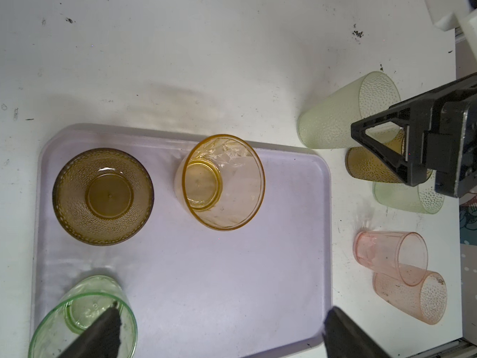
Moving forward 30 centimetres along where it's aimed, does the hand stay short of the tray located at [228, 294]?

no

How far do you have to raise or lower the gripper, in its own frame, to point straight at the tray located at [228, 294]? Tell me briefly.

Move the gripper 17.7 centimetres down.

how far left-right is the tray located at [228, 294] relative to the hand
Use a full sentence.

The side offset from the fingertips to the tray located at [228, 294] works out to 1.2 centimetres right.

